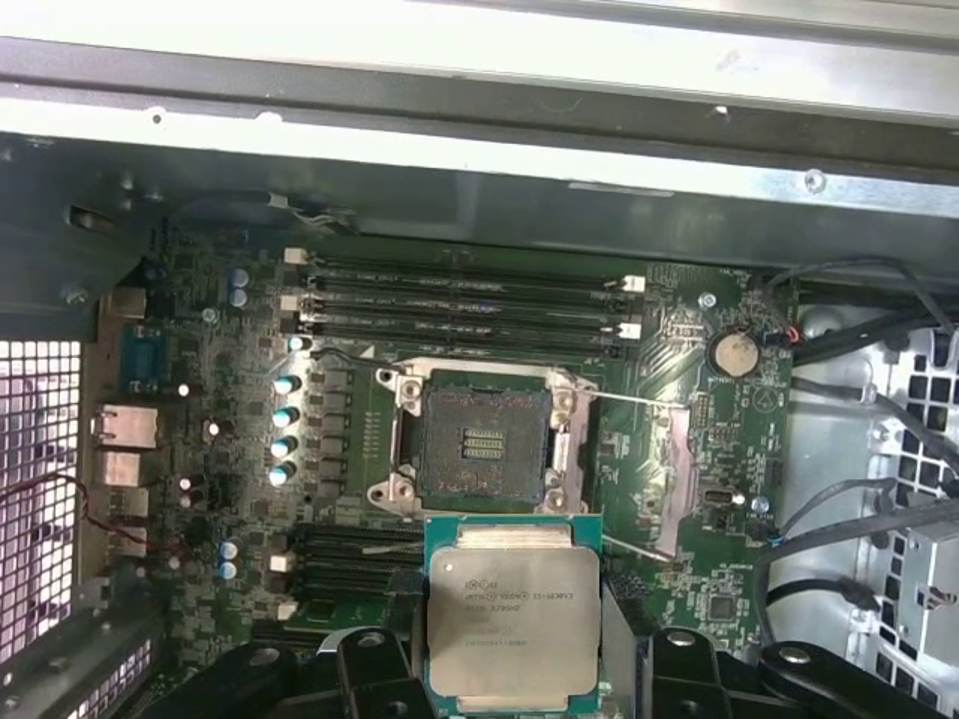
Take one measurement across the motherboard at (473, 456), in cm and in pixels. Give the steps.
Physical size ~ 28.8 cm
Edge pixels: (155, 453), (780, 460)
Apparent size = sqrt((780 - 155)**2 + (460 - 453)**2) = 625 px
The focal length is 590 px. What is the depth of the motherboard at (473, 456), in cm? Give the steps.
Distance = focal length * physical size / apparent size = 590 * 28.8 / 625 = 27.2 cm
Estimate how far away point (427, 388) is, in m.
0.274
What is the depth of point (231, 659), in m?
0.097
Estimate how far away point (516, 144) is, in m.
0.124
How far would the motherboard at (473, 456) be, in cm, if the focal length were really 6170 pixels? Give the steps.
Distance = focal length * physical size / apparent size = 6170 * 28.8 / 625 = 284.3 cm
